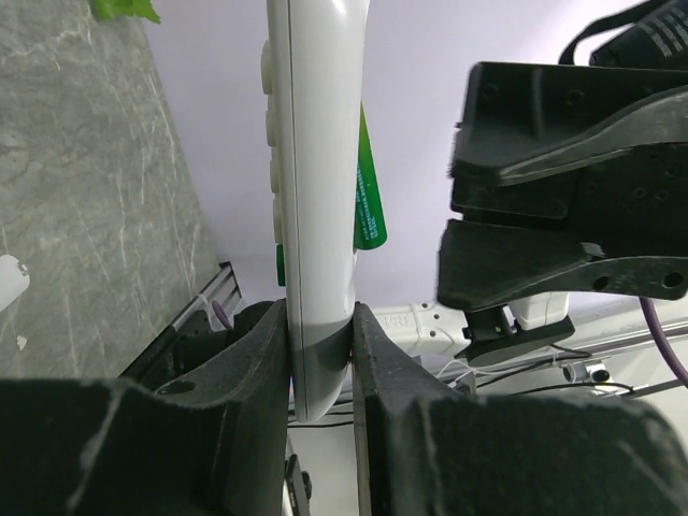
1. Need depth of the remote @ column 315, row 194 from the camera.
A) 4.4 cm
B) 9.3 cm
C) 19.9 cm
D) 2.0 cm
B
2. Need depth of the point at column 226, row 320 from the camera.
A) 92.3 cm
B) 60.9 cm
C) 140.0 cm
B
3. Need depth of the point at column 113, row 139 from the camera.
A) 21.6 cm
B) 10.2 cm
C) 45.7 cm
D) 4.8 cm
C
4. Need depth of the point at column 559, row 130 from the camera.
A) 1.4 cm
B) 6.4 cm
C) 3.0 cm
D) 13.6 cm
D
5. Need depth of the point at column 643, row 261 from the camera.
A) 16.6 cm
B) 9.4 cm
A
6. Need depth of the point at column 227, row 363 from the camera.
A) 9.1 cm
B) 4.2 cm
A
